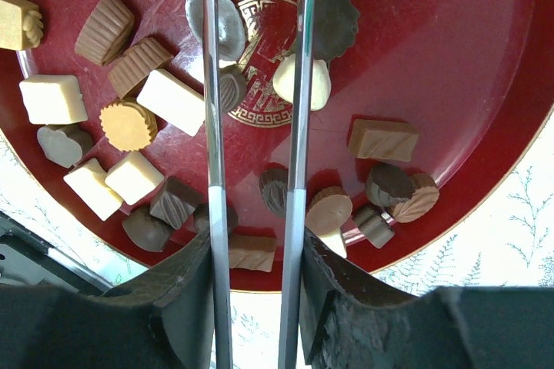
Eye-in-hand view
**Panning which way, right or left, would be sensible if you want the cream cube at pixel (135,177) centred in the shot?**
Left

**Should someone who says the cream cube at pixel (135,177) appears right of the gripper in the wrist camera view be corrected?**
Yes

**If the robot grabbed at the view's centre and missed the red plate at pixel (454,67), which way should the next attempt move, left or right?**
Right

**Which side of the image has the red plate at pixel (454,67) in it, right or left?**
Right

